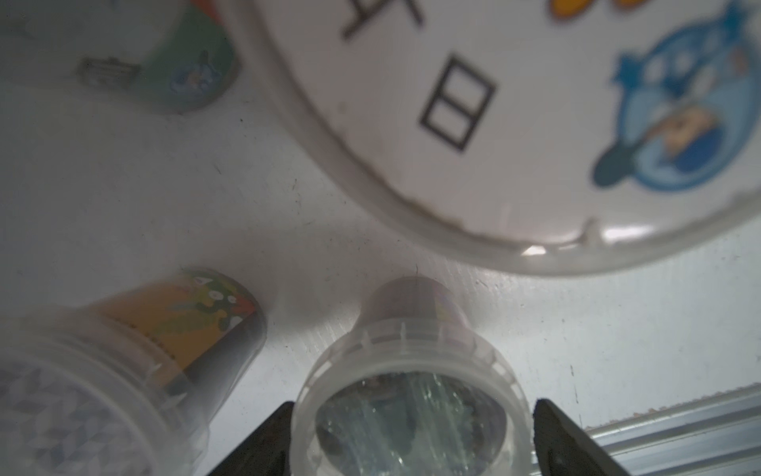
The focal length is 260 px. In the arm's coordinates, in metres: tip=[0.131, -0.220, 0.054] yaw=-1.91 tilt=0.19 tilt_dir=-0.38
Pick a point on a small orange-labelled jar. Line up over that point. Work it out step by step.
Small orange-labelled jar: pixel (176, 325)
Spot straight below the gripper: (405, 406)
Error right in the image ≈ -0.074 m
Error up in the image ≈ 0.030 m
Image right, in the arm's axes = (cos(yaw), sin(yaw)) = (cos(-1.91), sin(-1.91)) = (-0.333, -0.943)
Image up, in the arm's axes = (-sin(yaw), cos(yaw)) = (0.943, -0.333)
Move = error right * image right + error up * image up = -0.074 * (-0.333, -0.943) + 0.030 * (0.943, -0.333) = (0.053, 0.060) m
Goal = tip + move = (0.131, -0.220) + (0.053, 0.060) = (0.184, -0.160) m
Distance to move = sqrt(0.053^2 + 0.060^2) = 0.080 m
Lined up before moving (within 0.02 m)? 0.080 >= 0.02, so no
